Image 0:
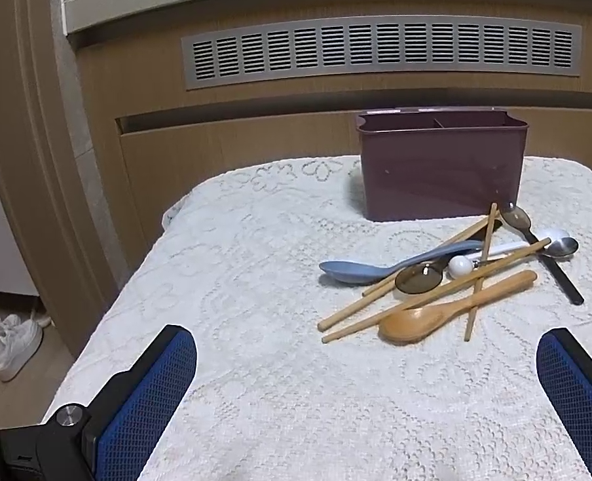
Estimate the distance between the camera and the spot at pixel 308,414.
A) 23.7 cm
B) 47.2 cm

A

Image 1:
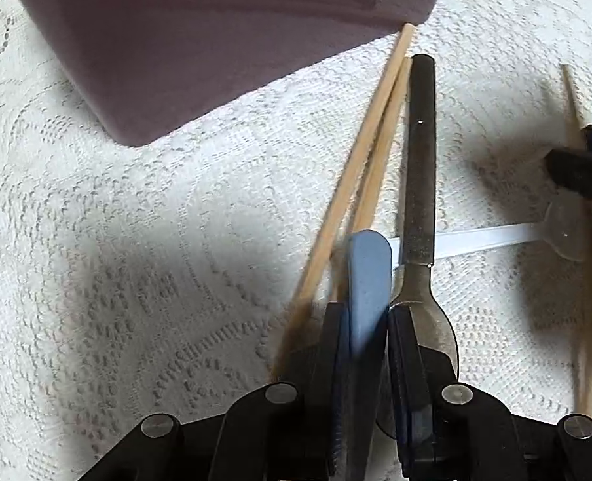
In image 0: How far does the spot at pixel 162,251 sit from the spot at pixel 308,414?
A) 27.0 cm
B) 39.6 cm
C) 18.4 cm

A

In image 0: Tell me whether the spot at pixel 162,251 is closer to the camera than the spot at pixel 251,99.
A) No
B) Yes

B

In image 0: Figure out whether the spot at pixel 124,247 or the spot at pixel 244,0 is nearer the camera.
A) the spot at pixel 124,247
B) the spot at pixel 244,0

B

